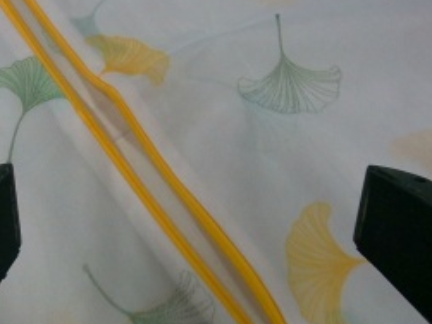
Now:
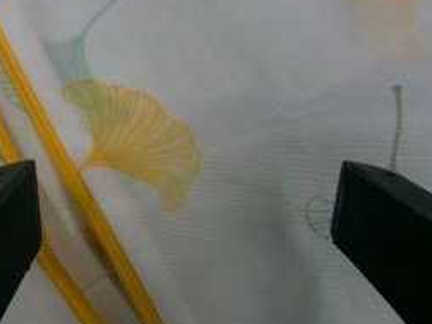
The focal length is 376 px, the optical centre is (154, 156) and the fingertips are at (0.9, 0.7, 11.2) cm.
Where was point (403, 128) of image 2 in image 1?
[282, 32]
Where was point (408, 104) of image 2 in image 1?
[284, 21]
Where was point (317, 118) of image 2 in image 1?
[234, 36]
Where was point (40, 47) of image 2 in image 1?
[68, 20]
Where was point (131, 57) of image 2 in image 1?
[122, 21]
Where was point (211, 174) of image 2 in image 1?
[177, 73]
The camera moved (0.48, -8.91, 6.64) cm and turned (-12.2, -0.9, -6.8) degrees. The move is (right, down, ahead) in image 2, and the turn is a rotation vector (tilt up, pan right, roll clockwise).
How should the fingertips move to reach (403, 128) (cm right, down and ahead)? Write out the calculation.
Match in image 1: (282, 32)
Lens distortion: small
With the camera's turn undone = (282, 32) rotated by (12.2, 0.9, 6.8) degrees = (322, -47)
Shift in y = -47 - 128 = -175 px
Pixels from centre = -47 - 156 = -203 px
Depth = (focal length × move down - pixels from centre × move ahead) / shift = (376 × (-8.91) - (-203) × 6.64) / (-175) = (-3350.16 - (-1347.92)) / (-175) = -2002.24 / (-175) = 11.4 cm
Right of the camera = (x - centre x) × depth / focal length = (403 - 154) × 11.4 / 376 = 7.5 cm
Down from the camera = (y - centre y) × depth / focal length = (128 - 156) × 11.4 / 376 = -0.8 cm
From the fingertips = (right, down, depth) - fingertips = (7.5, -0.8, 11.4) - (0.9, 0.7, 11.2) = (6.6, -1.5, 0.2) cm
Would the fingertips close on that exact spot? no
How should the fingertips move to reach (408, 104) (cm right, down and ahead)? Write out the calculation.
Match in image 1: (284, 21)
Lens distortion: small
With the camera's turn undone = (284, 21) rotated by (12.2, 0.9, 6.8) degrees = (326, -60)
Shift in y = -60 - 104 = -164 px
Pixels from centre = -60 - 156 = -216 px
Depth = (focal length × move down - pixels from centre × move ahead) / shift = (376 × (-8.91) - (-216) × 6.64) / (-164) = (-3350.16 - (-1434.24)) / (-164) = -1915.92 / (-164) = 11.7 cm
Right of the camera = (x - centre x) × depth / focal length = (408 - 154) × 11.7 / 376 = 7.9 cm
Down from the camera = (y - centre y) × depth / focal length = (104 - 156) × 11.7 / 376 = -1.6 cm
From the fingertips = (right, down, depth) - fingertips = (7.9, -1.6, 11.7) - (0.9, 0.7, 11.2) = (7.0, -2.3, 0.5) cm
Would the fingertips close on that exact spot? no
